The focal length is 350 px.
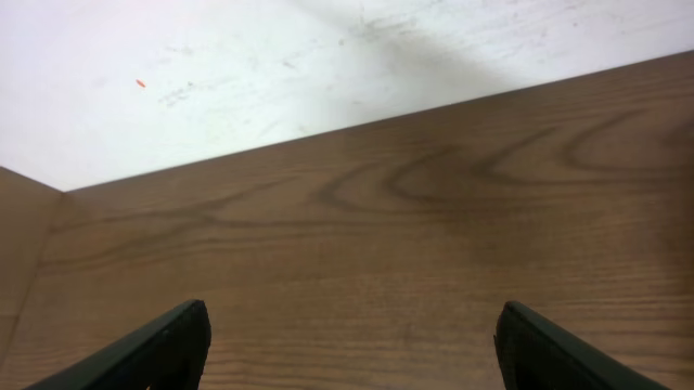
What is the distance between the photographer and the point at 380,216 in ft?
1.417

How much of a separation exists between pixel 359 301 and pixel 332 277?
44 mm

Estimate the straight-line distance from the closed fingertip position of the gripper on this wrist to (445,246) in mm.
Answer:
318

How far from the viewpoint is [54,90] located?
0.417 m

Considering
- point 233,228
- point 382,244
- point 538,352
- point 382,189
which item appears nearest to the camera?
point 538,352

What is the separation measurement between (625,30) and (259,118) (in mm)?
436

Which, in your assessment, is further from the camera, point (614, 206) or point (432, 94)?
point (432, 94)

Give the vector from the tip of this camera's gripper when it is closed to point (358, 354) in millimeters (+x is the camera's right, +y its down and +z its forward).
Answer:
(10, 136, 280)

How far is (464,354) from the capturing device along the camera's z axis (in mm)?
345

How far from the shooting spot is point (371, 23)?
13.95 inches

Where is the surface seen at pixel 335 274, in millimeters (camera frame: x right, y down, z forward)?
(-17, 94, 420)

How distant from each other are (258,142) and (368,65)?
211mm

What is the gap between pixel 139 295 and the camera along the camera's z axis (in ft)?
1.630

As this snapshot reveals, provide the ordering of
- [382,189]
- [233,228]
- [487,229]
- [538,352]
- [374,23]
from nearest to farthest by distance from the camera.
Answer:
[538,352] → [374,23] → [487,229] → [382,189] → [233,228]

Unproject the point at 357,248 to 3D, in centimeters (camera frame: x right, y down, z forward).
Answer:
(0.9, 6.4, 42.4)

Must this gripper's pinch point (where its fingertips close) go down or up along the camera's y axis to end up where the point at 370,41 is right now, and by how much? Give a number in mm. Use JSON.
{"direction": "up", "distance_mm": 198}

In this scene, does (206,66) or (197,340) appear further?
(206,66)

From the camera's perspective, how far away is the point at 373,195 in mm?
447

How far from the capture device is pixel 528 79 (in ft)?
1.415

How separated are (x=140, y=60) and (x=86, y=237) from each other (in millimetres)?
359

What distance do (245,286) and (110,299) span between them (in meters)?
0.228

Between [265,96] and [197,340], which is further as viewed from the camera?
[265,96]

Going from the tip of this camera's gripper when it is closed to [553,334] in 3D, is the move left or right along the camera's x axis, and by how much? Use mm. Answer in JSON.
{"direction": "right", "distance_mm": 44}

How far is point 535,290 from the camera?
0.348 m

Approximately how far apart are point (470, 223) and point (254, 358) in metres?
0.293

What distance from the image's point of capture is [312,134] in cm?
51.5

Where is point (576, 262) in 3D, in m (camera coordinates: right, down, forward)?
(0.226, 0.067, 0.348)
